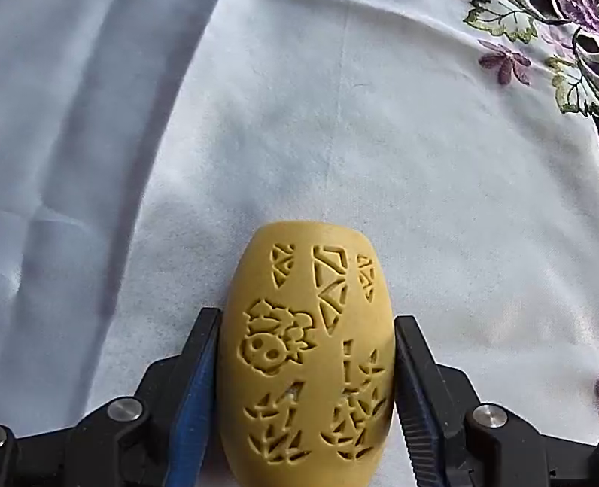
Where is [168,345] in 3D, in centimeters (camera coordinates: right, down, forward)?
(-3.4, 2.7, 11.7)

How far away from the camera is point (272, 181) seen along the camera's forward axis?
142mm

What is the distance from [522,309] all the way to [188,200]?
4.58 inches

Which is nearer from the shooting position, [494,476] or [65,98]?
[494,476]

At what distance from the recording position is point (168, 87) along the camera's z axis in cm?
14.5

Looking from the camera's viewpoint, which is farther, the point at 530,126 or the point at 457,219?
the point at 530,126

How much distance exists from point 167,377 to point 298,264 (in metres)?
0.040

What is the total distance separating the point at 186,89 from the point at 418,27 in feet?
0.356

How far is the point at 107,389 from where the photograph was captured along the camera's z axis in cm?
10.9

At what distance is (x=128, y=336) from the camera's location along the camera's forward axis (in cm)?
11.5

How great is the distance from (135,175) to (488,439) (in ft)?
0.379

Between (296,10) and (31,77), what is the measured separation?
10.7 cm

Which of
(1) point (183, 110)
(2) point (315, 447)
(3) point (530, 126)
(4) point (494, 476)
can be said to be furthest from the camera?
(3) point (530, 126)

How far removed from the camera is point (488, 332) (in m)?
0.141

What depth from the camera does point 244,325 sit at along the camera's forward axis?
0.339 feet

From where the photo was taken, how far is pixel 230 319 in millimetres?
107

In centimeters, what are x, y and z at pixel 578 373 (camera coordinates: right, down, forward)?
(10.0, 4.9, 14.2)

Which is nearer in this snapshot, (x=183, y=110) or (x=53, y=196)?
(x=53, y=196)

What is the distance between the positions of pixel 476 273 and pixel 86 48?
0.518ft

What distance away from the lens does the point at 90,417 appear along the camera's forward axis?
0.250ft

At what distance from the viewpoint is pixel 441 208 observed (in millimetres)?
154

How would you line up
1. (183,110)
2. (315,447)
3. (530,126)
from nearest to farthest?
(315,447) < (183,110) < (530,126)

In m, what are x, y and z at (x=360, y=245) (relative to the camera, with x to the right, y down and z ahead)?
(0.015, 0.000, 0.117)
